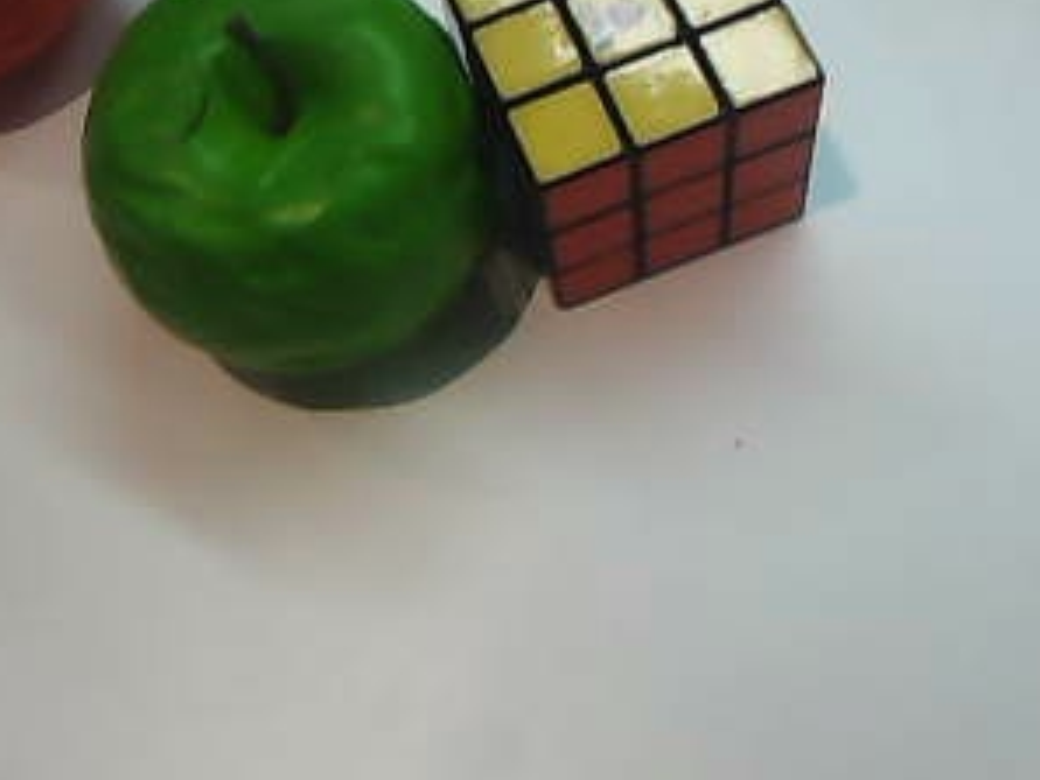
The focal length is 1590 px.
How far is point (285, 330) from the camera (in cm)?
29.4
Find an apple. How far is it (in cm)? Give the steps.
Pixel: (281, 127)
Endpoints: (93, 207), (476, 122)
Span in pixels = sqrt((476 - 93)^2 + (207 - 122)^2) = 392 px
Real span ≈ 7.2 cm
Distance from the camera = focal length * real span / span in pixels = 1590 * 7.2 / 392 = 29.2 cm
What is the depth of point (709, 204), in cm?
31.6
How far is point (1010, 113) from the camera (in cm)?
34.3
